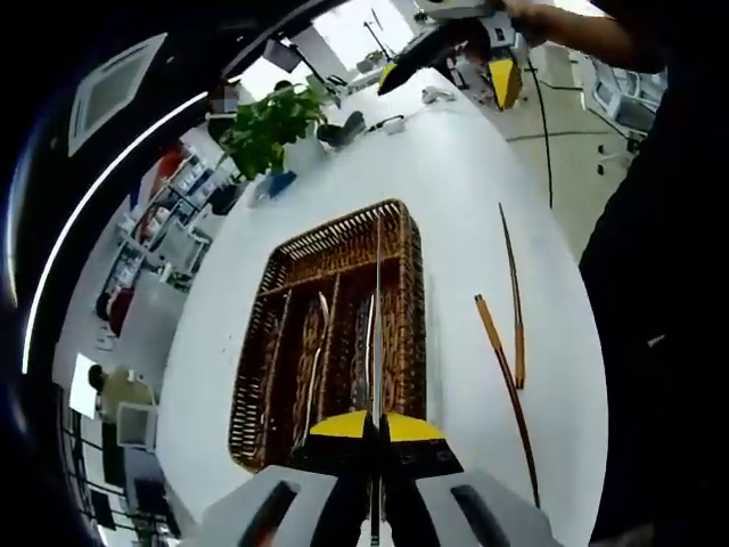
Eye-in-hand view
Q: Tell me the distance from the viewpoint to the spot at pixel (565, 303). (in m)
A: Around 0.189 metres.
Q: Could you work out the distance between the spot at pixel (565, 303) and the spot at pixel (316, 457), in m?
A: Around 0.247 metres.
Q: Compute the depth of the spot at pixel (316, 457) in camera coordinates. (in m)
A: Around 0.065 metres.
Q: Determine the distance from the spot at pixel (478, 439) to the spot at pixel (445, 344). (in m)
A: Around 0.102 metres.
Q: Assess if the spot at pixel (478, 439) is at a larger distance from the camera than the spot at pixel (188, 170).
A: No.
